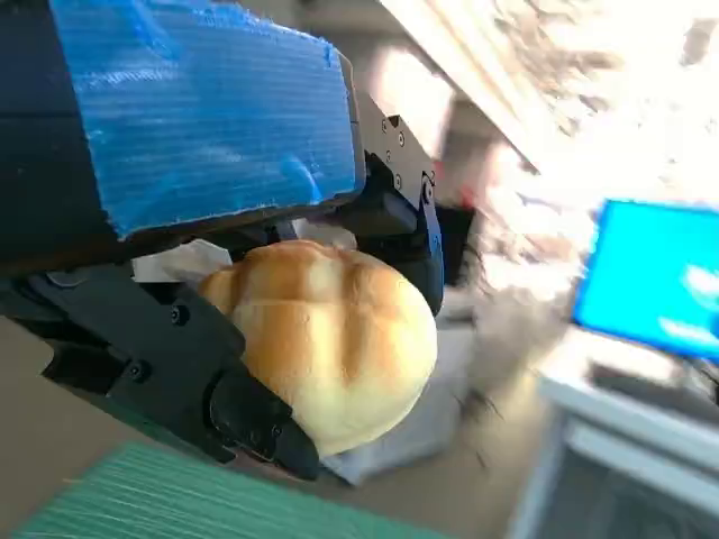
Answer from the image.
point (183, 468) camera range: 18.0 inches.
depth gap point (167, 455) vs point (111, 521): 4.0 inches.
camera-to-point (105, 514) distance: 14.8 inches.
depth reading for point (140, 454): 18.2 inches.
